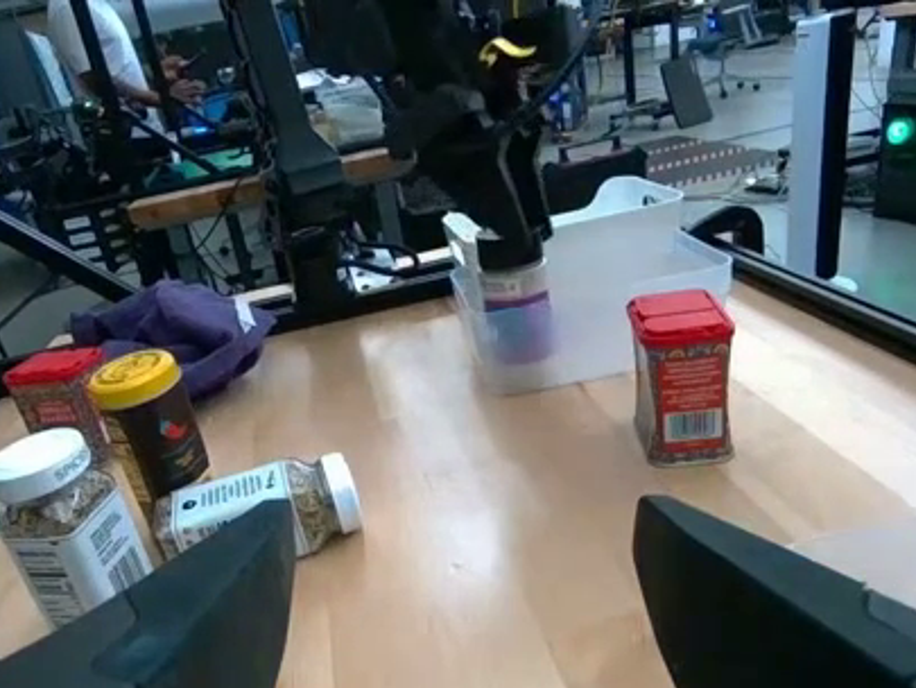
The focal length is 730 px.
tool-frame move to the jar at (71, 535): 16.2 cm left, 12.1 cm down, 19.7 cm forward
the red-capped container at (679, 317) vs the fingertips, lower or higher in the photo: higher
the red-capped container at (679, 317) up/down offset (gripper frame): 4.1 cm down
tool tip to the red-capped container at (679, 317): 32.6 cm
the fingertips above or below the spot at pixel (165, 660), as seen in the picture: above
